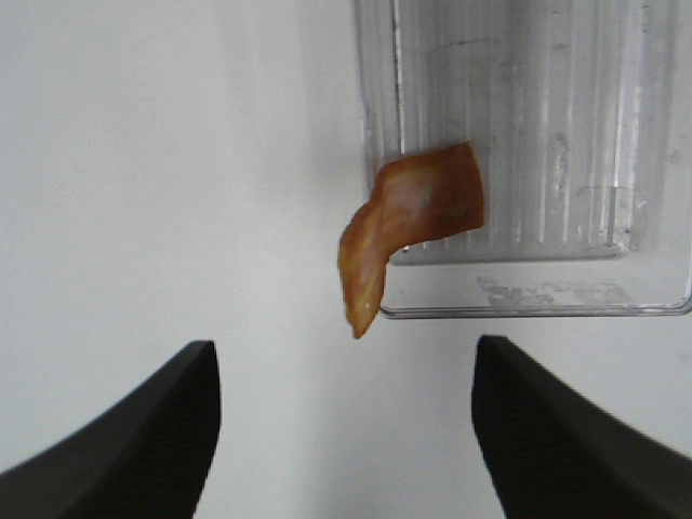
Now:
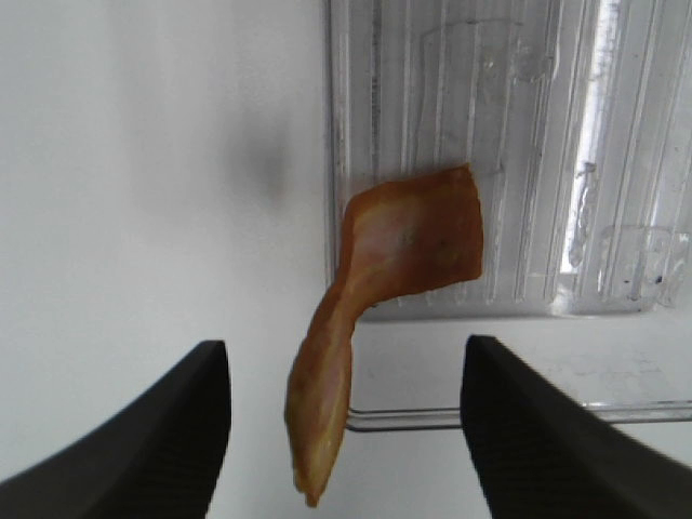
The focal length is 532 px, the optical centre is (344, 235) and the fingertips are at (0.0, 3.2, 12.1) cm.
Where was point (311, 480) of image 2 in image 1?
[356, 316]
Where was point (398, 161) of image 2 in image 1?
[417, 142]
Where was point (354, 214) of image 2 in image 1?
[385, 176]
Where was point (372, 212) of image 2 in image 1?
[400, 177]
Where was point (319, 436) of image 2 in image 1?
[360, 293]
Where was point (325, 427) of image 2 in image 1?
[364, 290]
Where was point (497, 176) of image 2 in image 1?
[491, 151]
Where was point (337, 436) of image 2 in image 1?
[374, 305]
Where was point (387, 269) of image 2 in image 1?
[413, 221]
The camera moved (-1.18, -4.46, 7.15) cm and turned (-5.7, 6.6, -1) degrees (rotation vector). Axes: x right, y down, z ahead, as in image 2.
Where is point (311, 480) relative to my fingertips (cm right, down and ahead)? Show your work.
Same point in image 1: (356, 316)
Lens distortion: small
Without the rotation = (356, 316) rotated by (5.7, -6.6, 1) degrees = (294, 262)
Disparity in y = 262 - 480 = -218 px
Pixels from centre = 262 - 235 = 27 px
Depth = (focal length * move down - pixels from centre * move ahead) / disparity = (532 * (-4.46) - 27 * 7.15) / (-218) = (-2372.72 - 193.05) / (-218) = -2565.77 / (-218) = 11.8 cm
Right of the camera = (x - centre x) * depth / focal length = (311 - 344) * 11.8 / 532 = -0.7 cm
Down from the camera = (y - centre y) * depth / focal length = (480 - 235) * 11.8 / 532 = 5.4 cm
From the fingertips = (right, down, depth) - fingertips = (-0.7, 5.4, 11.8) - (0.0, 3.2, 12.1) = (-0.7, 2.2, -0.3) cm
Between the fingers? no
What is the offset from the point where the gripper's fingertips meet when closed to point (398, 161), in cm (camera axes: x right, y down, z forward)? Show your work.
Same point in image 1: (417, 142)
Lens distortion: small
Without the rotation = (417, 142) rotated by (5.7, -6.6, 1) degrees = (358, 88)
Disparity in y = 88 - 161 = -73 px
Pixels from centre = 88 - 235 = -147 px
Depth = (focal length * move down - pixels from centre * move ahead) / disparity = (532 * (-4.46) - (-147) * 7.15) / (-73) = (-2372.72 - (-1051.05)) / (-73) = -1321.67 / (-73) = 18.1 cm
Right of the camera = (x - centre x) * depth / focal length = (398 - 344) * 18.1 / 532 = 1.8 cm
Down from the camera = (y - centre y) * depth / focal length = (161 - 235) * 18.1 / 532 = -2.5 cm
From the fingertips = (right, down, depth) - fingertips = (1.8, -2.5, 18.1) - (0.0, 3.2, 12.1) = (1.8, -5.7, 6.0) cm
Between the fingers? no
